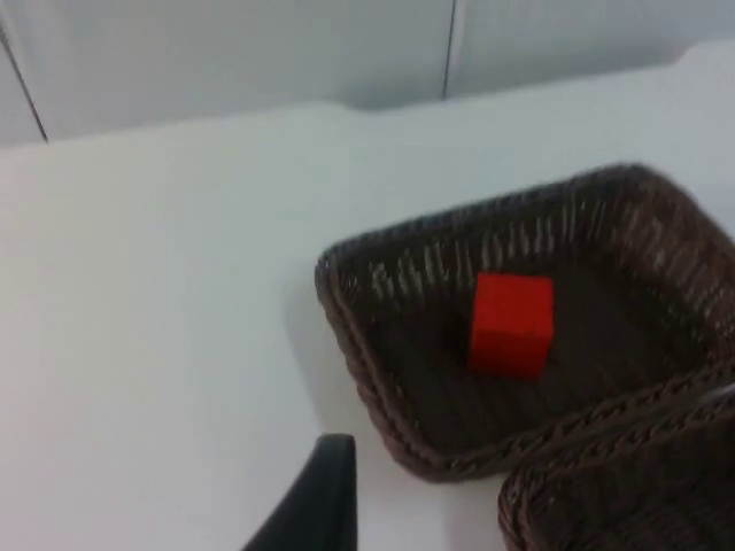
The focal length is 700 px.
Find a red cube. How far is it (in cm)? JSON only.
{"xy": [513, 304], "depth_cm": 46.3}
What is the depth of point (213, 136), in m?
0.675
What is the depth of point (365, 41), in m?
0.678
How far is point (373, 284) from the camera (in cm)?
51.1
